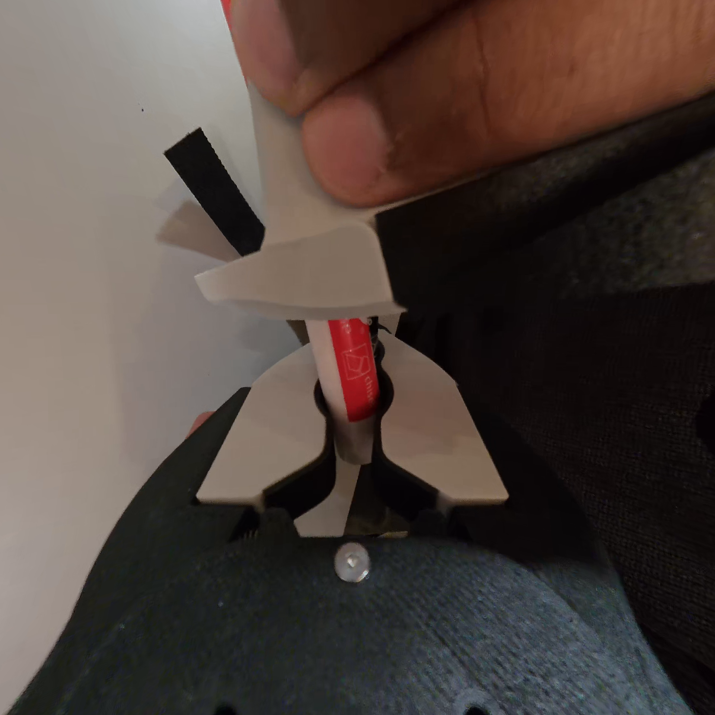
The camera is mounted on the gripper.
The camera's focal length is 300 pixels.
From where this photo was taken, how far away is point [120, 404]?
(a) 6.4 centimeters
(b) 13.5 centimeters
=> b
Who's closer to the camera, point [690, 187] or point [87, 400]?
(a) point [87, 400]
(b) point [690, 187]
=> b
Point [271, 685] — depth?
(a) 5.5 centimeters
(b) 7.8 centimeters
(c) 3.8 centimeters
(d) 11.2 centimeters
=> c
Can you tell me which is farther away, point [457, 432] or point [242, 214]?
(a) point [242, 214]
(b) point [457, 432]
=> a
